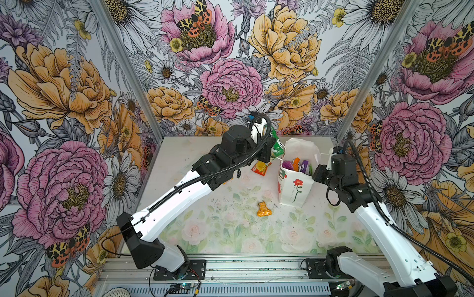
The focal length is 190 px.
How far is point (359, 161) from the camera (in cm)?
48.9
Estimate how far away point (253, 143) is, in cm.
55.1
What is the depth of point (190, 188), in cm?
43.7
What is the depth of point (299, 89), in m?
1.017
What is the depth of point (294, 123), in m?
1.201
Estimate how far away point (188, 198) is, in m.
0.433
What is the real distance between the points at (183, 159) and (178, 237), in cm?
44.7
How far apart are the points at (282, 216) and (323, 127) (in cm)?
67.4
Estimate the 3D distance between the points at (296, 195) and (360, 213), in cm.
35.3
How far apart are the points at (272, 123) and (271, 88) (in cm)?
24.3
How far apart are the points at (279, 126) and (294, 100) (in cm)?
20.0
